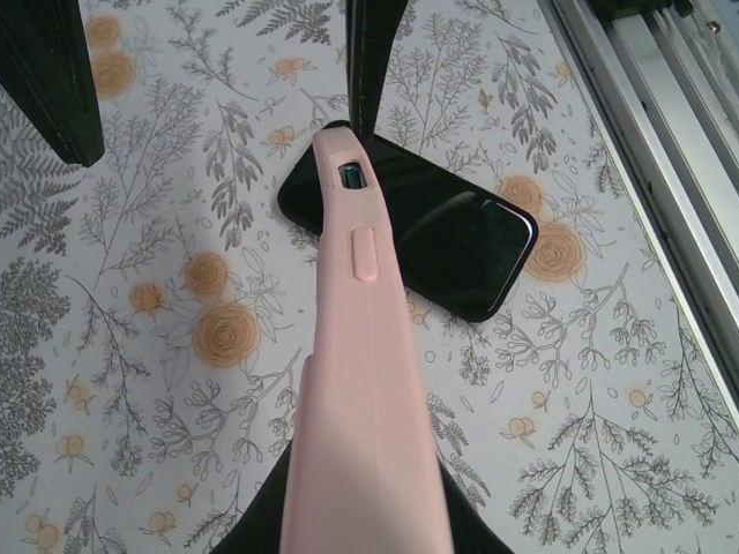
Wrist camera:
The distance between the lens and the aluminium rail @ (692, 230) is 309 mm.
Comparing the point at (301, 221) with the pink phone case @ (357, 346), the object at greater depth is the point at (301, 221).
Measured point to point, the pink phone case @ (357, 346) and the point at (652, 57) are 378 mm apart.
Between the point at (151, 204) and the point at (229, 449), the lens is nearest to the point at (229, 449).
In the comparison between the point at (60, 76) and the point at (652, 57), the closer to the camera is the point at (60, 76).
The point at (487, 106) has a depth from the camera of 341 mm.
